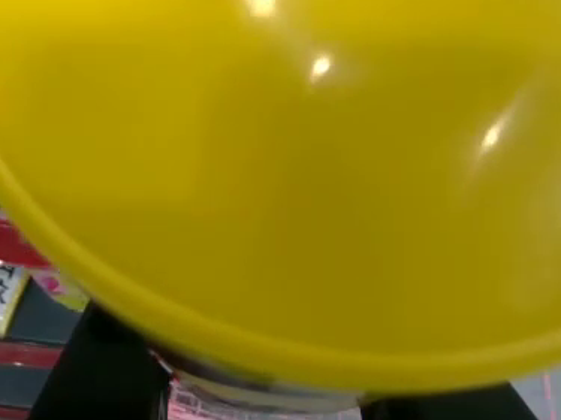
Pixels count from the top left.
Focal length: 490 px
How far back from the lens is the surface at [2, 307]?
63.7 cm

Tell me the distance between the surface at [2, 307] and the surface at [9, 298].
1.5 cm

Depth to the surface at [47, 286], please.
63.0 cm

